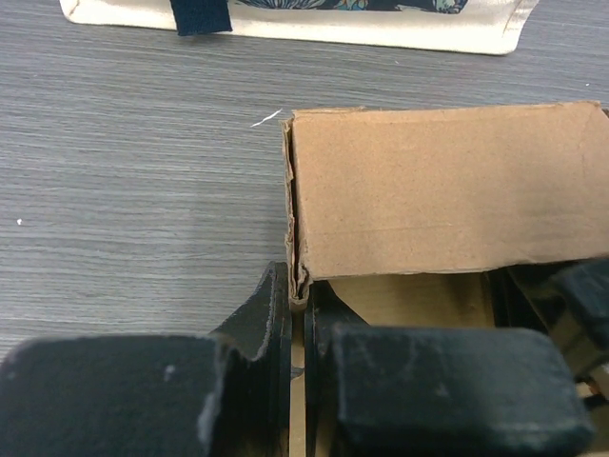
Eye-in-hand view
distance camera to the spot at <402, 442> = 2.9 cm.
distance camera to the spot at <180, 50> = 26.6 cm.
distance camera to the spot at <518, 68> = 29.2 cm.
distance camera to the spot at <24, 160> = 22.4 cm.
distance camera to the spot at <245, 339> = 7.8 cm.
